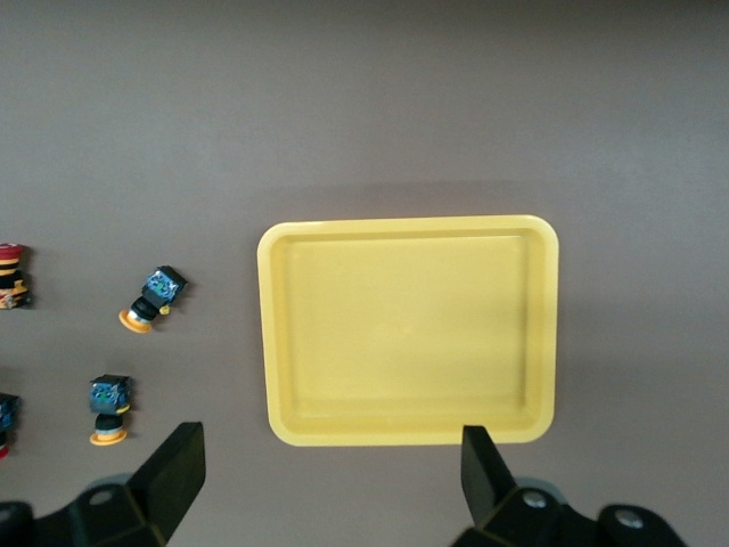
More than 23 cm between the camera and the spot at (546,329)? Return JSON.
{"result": true}
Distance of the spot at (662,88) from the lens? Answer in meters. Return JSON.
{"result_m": 0.482}
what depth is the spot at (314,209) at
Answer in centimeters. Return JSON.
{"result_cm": 51.4}
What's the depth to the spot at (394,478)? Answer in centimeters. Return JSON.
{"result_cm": 55.5}
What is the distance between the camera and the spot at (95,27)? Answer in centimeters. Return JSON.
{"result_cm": 49.5}
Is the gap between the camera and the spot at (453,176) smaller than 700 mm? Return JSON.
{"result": true}
